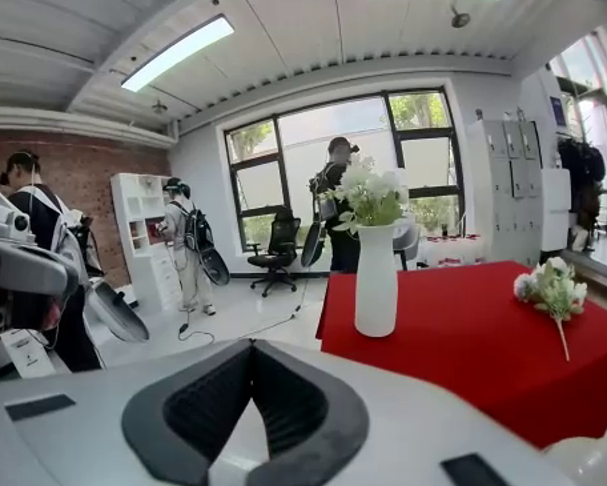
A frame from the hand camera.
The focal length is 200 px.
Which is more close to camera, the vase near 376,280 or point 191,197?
The vase near 376,280
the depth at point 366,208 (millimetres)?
406 mm
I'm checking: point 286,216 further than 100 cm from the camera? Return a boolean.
True
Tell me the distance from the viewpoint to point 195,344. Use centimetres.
155.8 cm
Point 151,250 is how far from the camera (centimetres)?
222.6 cm
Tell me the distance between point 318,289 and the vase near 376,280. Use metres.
2.301 m
